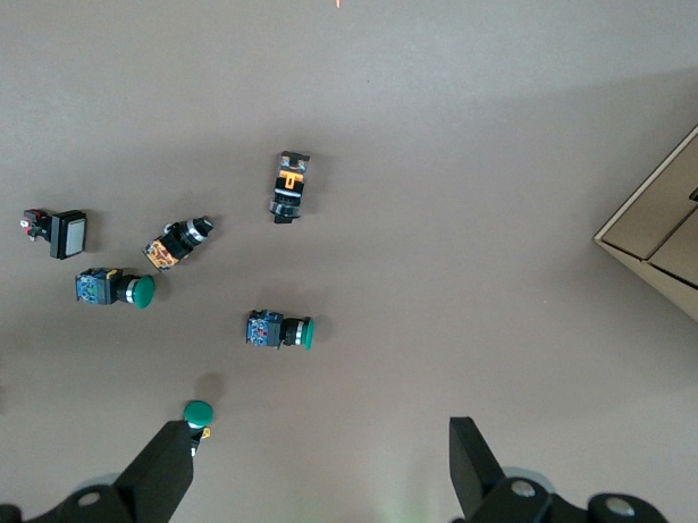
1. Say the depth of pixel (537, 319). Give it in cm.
55 centimetres
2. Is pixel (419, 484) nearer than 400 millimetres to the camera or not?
no
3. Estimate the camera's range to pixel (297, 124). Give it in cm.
47 centimetres
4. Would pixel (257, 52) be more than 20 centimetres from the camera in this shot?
yes
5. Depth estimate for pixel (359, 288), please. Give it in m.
0.53 metres
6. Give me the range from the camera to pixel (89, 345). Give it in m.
0.55 metres
